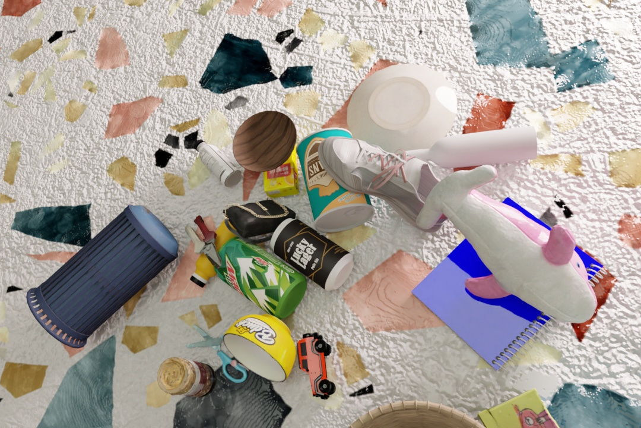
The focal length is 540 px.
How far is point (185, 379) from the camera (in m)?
0.847
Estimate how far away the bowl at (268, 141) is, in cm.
96.3
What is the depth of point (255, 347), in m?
0.821
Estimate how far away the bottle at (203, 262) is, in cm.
96.8
